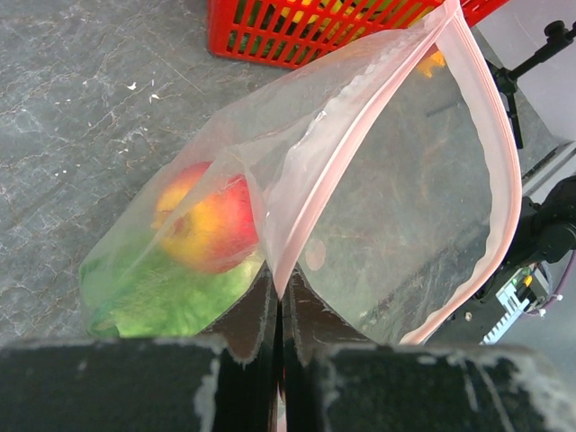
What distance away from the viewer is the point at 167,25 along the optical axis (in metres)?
0.454

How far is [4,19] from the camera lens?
0.387 metres

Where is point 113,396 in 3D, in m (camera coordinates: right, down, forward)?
(-0.014, 0.014, 0.031)

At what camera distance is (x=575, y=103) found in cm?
66.3

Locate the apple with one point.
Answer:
(209,225)

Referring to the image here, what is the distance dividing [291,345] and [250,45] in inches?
16.72

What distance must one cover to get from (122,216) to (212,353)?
1.182ft

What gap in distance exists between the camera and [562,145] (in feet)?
2.271

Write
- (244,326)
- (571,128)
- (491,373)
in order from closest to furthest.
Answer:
(491,373) → (244,326) → (571,128)

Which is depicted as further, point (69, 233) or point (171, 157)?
point (171, 157)

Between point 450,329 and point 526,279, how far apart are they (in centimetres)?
16.9

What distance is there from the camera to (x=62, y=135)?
0.375 metres

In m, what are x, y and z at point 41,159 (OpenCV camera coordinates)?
(-0.232, -0.053, 0.362)

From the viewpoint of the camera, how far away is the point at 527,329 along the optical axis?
1.718 ft

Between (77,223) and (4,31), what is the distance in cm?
21.1

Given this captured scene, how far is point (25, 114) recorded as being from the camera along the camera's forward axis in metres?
0.368

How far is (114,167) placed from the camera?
385mm
